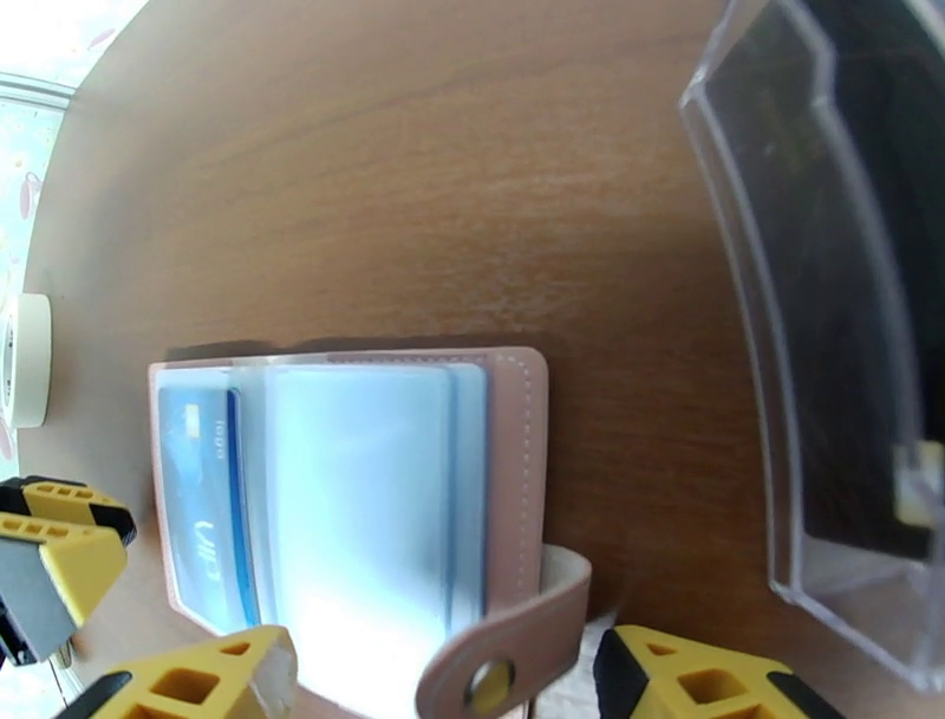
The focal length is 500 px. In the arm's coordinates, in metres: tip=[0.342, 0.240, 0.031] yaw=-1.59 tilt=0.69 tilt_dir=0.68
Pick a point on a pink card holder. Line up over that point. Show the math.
Pink card holder: pixel (494, 665)
Spot straight below the gripper: (476, 641)
Offset right in the picture: about 0.010 m
Offset up in the picture: about 0.002 m
Picture right, in the arm's axes = (cos(yaw), sin(yaw)) = (cos(-1.59), sin(-1.59)) = (-0.019, -1.000)
Picture up, in the arm's axes = (-sin(yaw), cos(yaw)) = (1.000, -0.019)
Move = offset right * picture right + offset up * picture up = 0.010 * (-0.019, -1.000) + 0.002 * (1.000, -0.019) = (0.002, -0.010) m
New position = tip + move = (0.342, 0.240) + (0.002, -0.010) = (0.344, 0.230) m
Distance to move = sqrt(0.002^2 + (-0.010)^2) = 0.010 m
Lined up before moving (within 0.02 m)? 0.010 < 0.02, so yes
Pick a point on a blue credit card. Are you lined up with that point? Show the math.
Blue credit card: pixel (204, 503)
Spot straight below the gripper: (476, 641)
Offset right in the picture: about -0.103 m
Offset up in the picture: about 0.015 m
Picture right, in the arm's axes = (cos(yaw), sin(yaw)) = (cos(-1.59), sin(-1.59)) = (-0.019, -1.000)
Picture up, in the arm's axes = (-sin(yaw), cos(yaw)) = (1.000, -0.019)
Move = offset right * picture right + offset up * picture up = -0.103 * (-0.019, -1.000) + 0.015 * (1.000, -0.019) = (0.017, 0.103) m
New position = tip + move = (0.342, 0.240) + (0.017, 0.103) = (0.359, 0.343) m
Distance to move = sqrt(0.017^2 + 0.103^2) = 0.104 m
Lined up (within 0.02 m)? 0.104 >= 0.02, so no
